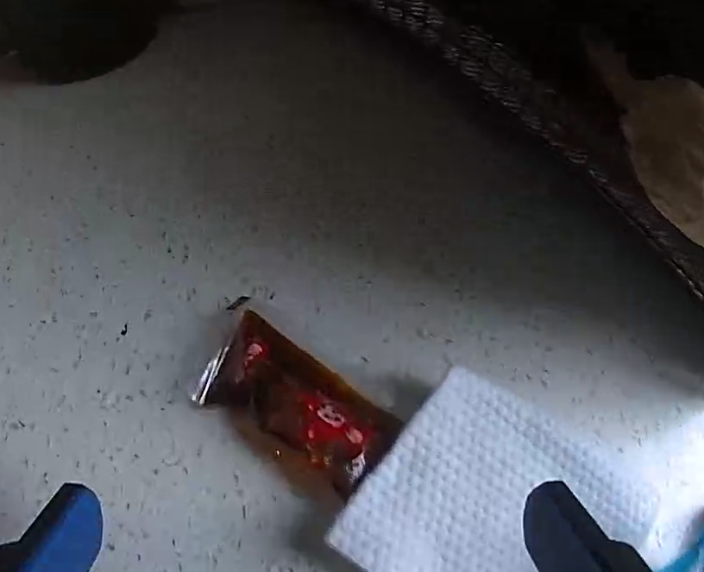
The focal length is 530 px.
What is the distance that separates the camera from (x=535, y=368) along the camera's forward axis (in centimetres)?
17.8

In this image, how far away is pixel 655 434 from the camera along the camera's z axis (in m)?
0.169

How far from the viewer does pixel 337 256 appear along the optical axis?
0.633ft

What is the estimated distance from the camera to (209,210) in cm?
19.9

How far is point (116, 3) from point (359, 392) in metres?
0.212

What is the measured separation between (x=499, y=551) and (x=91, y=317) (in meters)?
0.159

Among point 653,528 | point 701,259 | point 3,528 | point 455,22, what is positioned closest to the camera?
point 3,528

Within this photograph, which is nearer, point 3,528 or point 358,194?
point 3,528

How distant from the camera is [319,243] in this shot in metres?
0.195

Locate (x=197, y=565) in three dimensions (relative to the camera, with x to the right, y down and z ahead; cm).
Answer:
(-4.6, 8.3, 13.6)

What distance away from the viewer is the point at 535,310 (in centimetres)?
19.0

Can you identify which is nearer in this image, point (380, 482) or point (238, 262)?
point (380, 482)

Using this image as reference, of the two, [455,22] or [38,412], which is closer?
[38,412]

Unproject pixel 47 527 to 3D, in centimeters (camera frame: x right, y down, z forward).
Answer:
(-5.7, 4.4, 7.8)

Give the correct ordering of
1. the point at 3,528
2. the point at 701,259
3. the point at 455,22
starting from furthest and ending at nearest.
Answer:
the point at 455,22 → the point at 701,259 → the point at 3,528

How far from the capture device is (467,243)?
0.661 feet

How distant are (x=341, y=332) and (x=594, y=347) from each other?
0.319ft

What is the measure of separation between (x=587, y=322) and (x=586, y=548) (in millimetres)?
125

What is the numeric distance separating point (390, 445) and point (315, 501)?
2.9cm

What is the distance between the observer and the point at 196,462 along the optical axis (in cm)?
15.1

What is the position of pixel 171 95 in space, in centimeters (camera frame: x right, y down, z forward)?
(-8.5, -9.4, 23.2)

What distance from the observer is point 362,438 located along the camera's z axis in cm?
14.7

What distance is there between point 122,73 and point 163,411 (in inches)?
7.18
